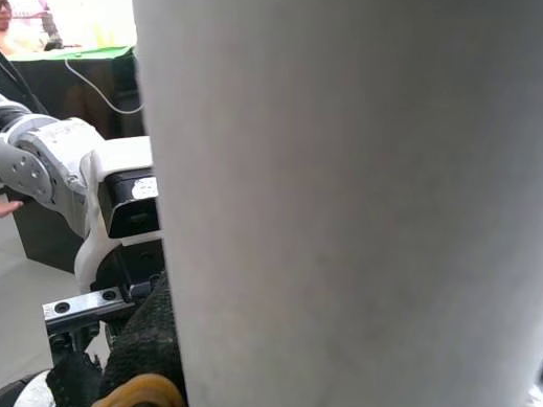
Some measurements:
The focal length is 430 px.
Q: Report the depth value at pixel (467, 196). (Unit: cm)
A: 4.6
Q: If I'm looking through this camera, how far away is pixel (168, 369), in cm?
A: 6.8
Q: From where this photo was taken, how far away is pixel (363, 298), in cm?
A: 5.2
Q: Work out how far pixel (417, 154) is from the camera's viewpoint. (Unit: cm)
A: 4.4
